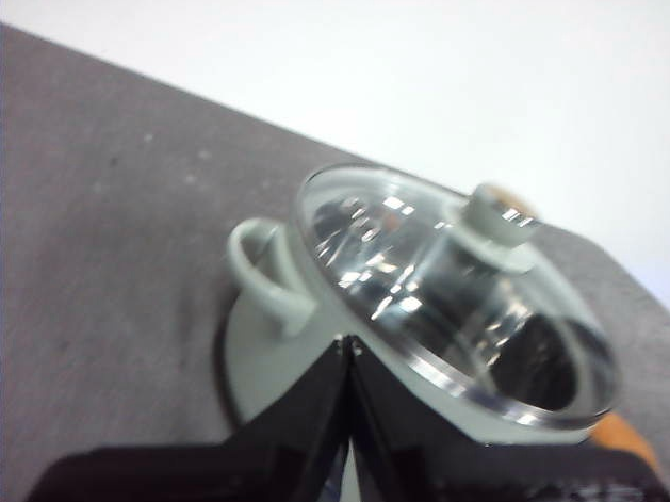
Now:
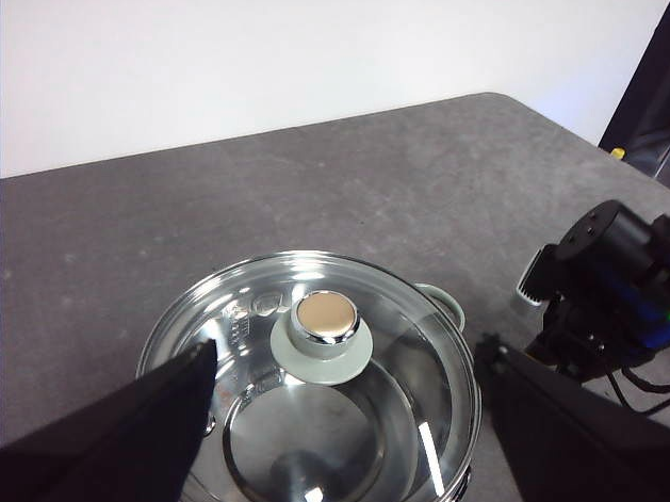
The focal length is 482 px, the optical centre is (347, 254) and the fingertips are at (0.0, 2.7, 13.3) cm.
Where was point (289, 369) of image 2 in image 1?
[456, 228]
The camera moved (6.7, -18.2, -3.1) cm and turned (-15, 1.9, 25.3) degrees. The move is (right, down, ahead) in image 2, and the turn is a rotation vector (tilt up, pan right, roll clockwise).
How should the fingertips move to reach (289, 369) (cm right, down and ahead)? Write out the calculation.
Same point in image 1: (456, 228)
Lens distortion: small
Corrected for the turn = (456, 228) rotated by (15, -1.9, -25.3) degrees = (395, 57)
Disparity in y = 57 - 369 = -312 px
Pixels from centre = 57 - 254 = -197 px
Depth = (focal length * move down - pixels from centre * move ahead) / disparity = (482 * (-18.2) - (-197) * (-3.1)) / (-312) = (-8772.4 - 610.7) / (-312) = -9383.1 / (-312) = 30.1 cm
Right of the camera = (x - centre x) * depth / focal length = (289 - 347) * 30.1 / 482 = -3.6 cm
Down from the camera = (y - centre y) * depth / focal length = (369 - 254) * 30.1 / 482 = 7.2 cm
From the fingertips = (right, down, depth) - fingertips = (-3.6, 7.2, 30.1) - (0.0, 2.7, 13.3) = (-3.6, 4.5, 16.8) cm
Between the fingers? no
